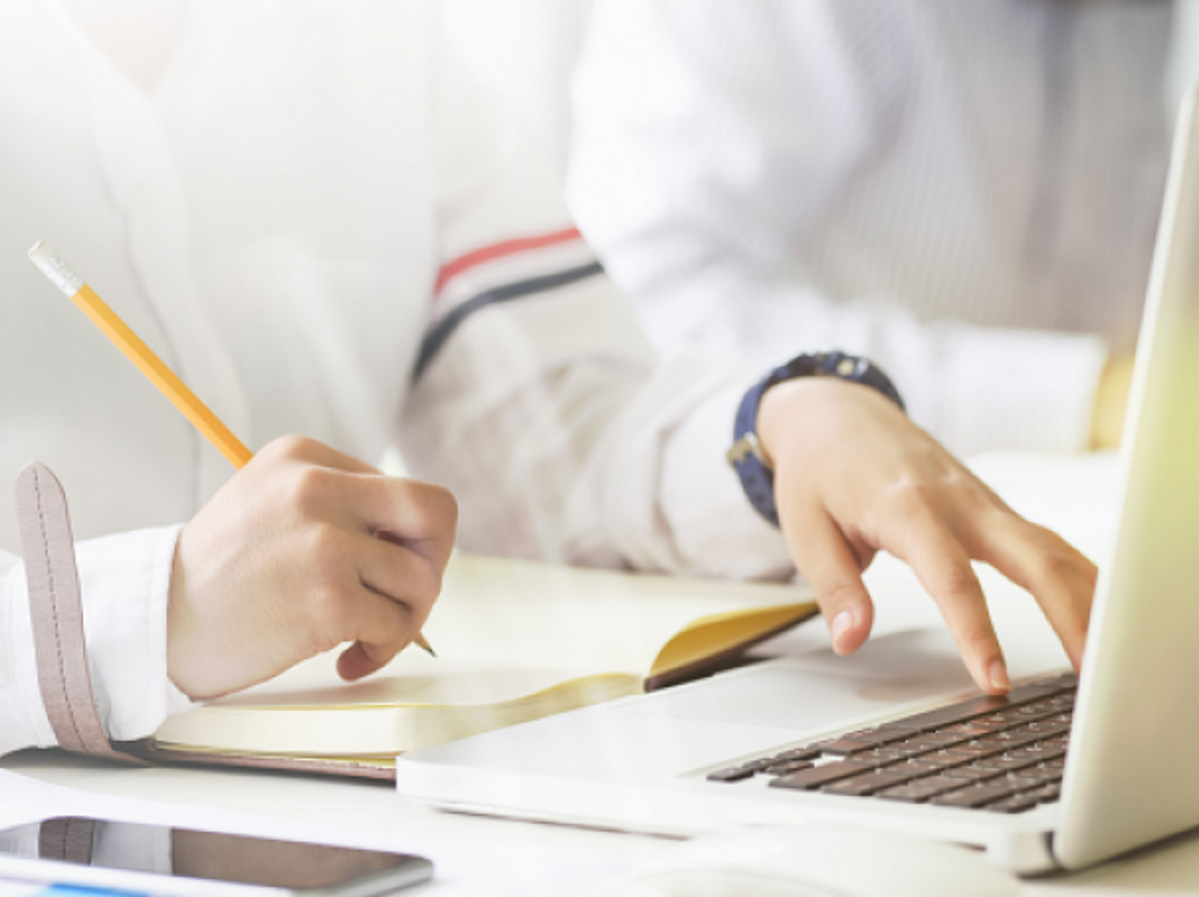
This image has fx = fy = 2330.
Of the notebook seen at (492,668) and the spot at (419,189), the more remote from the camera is the spot at (419,189).
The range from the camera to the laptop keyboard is 66.5 cm.
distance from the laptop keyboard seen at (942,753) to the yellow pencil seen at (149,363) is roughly 30.3 cm
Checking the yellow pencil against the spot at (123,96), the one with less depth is the yellow pencil.
